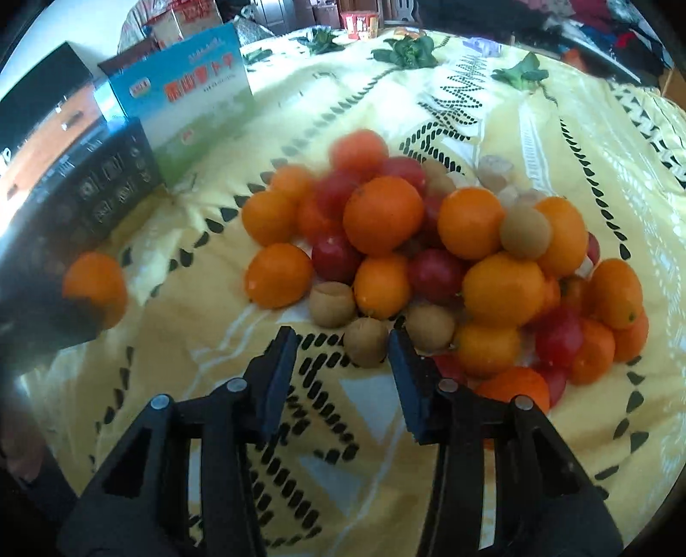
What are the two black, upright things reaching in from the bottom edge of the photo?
They are the fingers of a gripper.

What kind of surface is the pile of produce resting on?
A yellow patterned cloth

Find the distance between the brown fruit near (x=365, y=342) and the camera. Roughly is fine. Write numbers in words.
Twelve centimetres.

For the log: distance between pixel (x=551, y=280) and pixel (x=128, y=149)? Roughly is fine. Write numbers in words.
Twenty-nine centimetres.

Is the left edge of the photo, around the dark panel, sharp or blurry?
Blurry

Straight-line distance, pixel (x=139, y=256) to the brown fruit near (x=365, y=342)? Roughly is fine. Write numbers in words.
Twenty centimetres.

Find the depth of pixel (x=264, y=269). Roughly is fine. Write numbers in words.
Thirteen centimetres.

